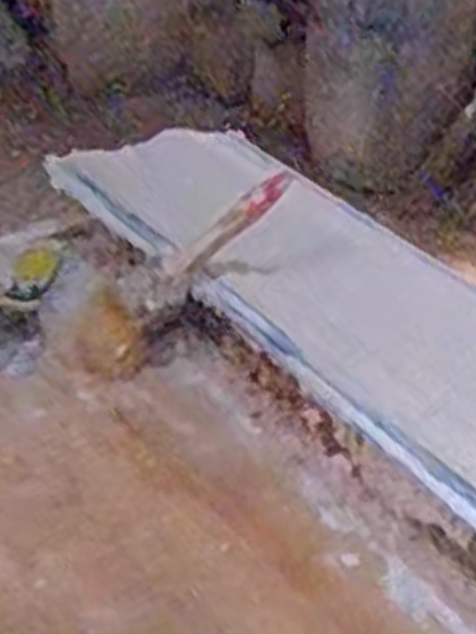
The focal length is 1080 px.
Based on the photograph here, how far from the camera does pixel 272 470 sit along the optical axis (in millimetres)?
719

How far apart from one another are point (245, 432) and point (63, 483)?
0.134m

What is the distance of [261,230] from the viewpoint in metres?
0.839

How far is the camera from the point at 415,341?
77.1 centimetres

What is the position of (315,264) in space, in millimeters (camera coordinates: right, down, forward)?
(61, -40, 843)

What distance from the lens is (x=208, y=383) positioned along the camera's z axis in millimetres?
802

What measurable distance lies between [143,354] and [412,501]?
24.8 cm

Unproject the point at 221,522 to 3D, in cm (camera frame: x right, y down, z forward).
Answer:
(-1.1, 12.7, 66.8)

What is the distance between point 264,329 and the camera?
79.3cm

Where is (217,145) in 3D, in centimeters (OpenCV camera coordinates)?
(-1.8, -16.5, 107.8)

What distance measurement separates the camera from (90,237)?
3.161ft

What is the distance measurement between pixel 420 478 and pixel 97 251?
1.423 feet

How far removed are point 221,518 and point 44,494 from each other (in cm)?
11.1

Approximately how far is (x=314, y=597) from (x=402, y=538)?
0.255ft

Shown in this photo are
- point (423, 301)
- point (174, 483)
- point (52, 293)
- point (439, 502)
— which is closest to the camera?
point (439, 502)

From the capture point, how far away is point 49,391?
30.51 inches

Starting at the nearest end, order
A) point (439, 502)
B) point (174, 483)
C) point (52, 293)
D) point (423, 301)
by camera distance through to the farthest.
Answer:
point (439, 502)
point (174, 483)
point (423, 301)
point (52, 293)

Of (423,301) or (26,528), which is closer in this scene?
(26,528)

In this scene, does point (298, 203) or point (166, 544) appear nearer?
point (166, 544)

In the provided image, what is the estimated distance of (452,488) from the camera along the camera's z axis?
2.031ft

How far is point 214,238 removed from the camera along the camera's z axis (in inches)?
32.43

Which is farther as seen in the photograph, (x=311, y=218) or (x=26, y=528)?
(x=311, y=218)

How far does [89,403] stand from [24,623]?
0.216 metres
